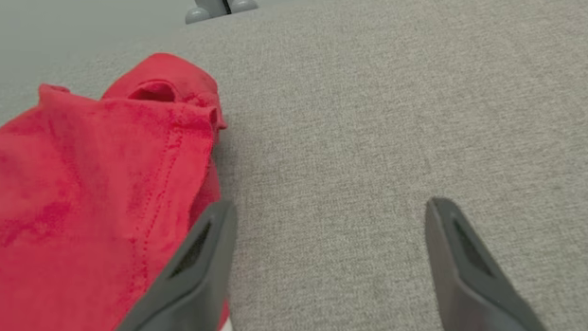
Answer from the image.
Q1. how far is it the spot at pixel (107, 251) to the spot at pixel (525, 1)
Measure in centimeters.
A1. 25.9 cm

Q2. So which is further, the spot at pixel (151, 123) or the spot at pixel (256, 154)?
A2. The spot at pixel (256, 154)

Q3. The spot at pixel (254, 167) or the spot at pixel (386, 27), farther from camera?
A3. The spot at pixel (386, 27)

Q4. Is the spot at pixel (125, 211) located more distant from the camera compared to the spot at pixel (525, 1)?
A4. No

